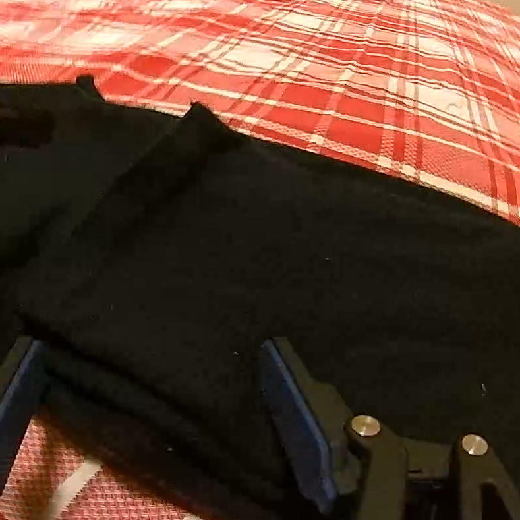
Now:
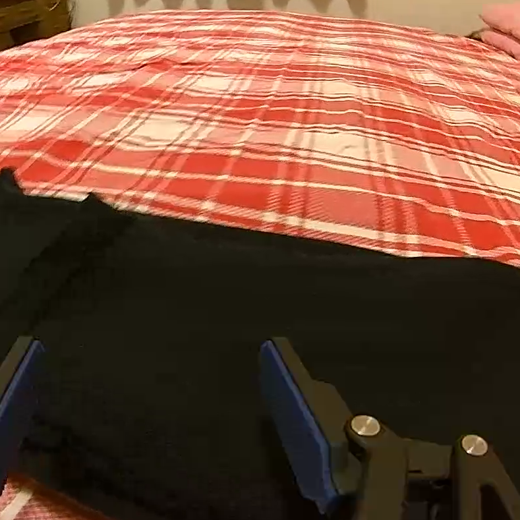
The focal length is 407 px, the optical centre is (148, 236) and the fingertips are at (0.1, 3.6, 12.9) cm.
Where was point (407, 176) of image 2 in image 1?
[511, 147]
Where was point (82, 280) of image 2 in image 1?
[179, 202]
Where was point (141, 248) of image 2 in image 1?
[245, 176]
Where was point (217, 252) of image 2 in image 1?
[329, 189]
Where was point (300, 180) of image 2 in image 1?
[410, 129]
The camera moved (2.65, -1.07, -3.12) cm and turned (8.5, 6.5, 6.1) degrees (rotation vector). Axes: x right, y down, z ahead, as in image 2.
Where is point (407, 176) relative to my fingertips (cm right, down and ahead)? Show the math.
Match in image 1: (511, 147)
Lens distortion: too large to triangulate
Estimated depth ≈ 25.6 cm
Right of the camera ≈ 19.3 cm
Down from the camera ≈ -4.4 cm
From the fingertips = (right, down, depth) − fingertips = (19.3, -4.4, 25.6) − (0.1, 3.6, 12.9) = (19.2, -8.0, 12.7) cm
Would closing now pinch that exact spot? no
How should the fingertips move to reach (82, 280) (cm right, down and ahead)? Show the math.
Match in image 1: (179, 202)
Lens distortion: small
Corrected for the turn = (179, 202) rotated by (-8.5, -6.5, -6.1) degrees = (132, 262)
Parallax in x = 132 − 82 = 50 px
Pixels from centre = 132 − 148 = -16 px
Depth = (focal length × move right − pixels from centre × move ahead) / parallax = (407 × 2.65 − (-16) × (-3.12)) / 50 = (1078.55 − 49.92) / 50 = 1028.63 / 50 = 20.6 cm
Right of the camera = (x − centre x) × depth / focal length = (82 − 148) × 20.6 / 407 = -3.3 cm
Down from the camera = (y − centre y) × depth / focal length = (280 − 236) × 20.6 / 407 = 2.2 cm
From the fingertips = (right, down, depth) − fingertips = (-3.3, 2.2, 20.6) − (0.1, 3.6, 12.9) = (-3.4, -1.4, 7.7) cm
Would closing now pinch that exact spot? no
